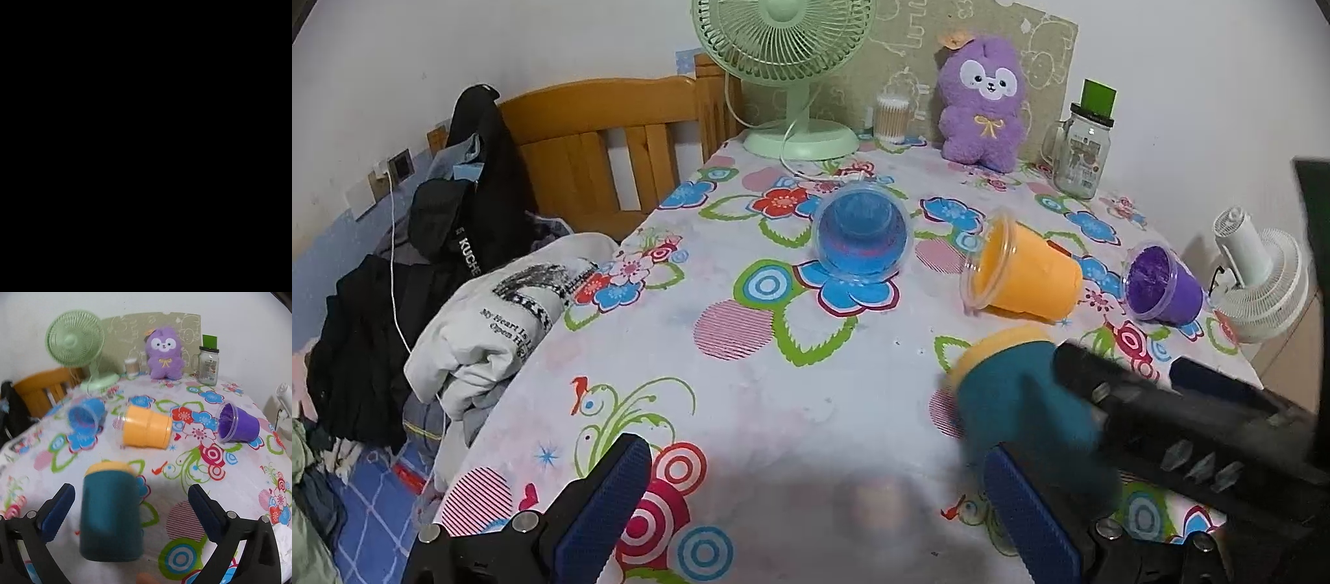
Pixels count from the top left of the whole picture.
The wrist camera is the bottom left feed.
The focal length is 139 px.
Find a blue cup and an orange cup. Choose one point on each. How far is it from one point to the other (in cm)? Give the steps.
Blue cup: pixel (85, 419), depth: about 30.8 cm
Orange cup: pixel (147, 430), depth: about 20.1 cm
Offset in the image plane: about 13.6 cm
Depth offset = 30.8 - 20.1 = 10.7 cm
Total distance = sqrt(offset in the image plane^2 + depth offset^2) = sqrt(13.6^2 + 10.7^2) = 17.3 cm
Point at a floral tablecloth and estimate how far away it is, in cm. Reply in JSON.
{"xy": [211, 478], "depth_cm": 17.7}
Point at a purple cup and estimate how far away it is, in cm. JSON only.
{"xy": [238, 424], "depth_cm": 17.2}
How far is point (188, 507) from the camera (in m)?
0.16
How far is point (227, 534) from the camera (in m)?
0.05
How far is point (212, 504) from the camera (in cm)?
7.4
